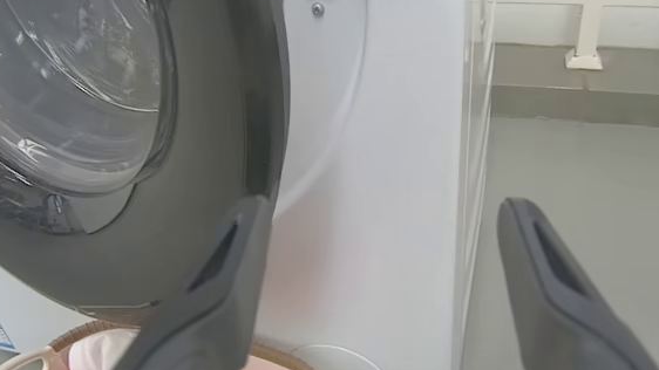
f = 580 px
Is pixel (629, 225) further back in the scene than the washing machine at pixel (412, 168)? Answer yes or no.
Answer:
Yes.
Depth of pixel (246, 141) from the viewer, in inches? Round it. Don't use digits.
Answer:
Twelve inches.
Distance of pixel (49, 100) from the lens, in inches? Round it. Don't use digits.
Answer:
Twenty-one inches.
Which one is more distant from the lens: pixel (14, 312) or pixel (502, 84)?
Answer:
Pixel (502, 84).
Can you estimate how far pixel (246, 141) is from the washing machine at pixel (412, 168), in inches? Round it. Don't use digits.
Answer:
Six inches.
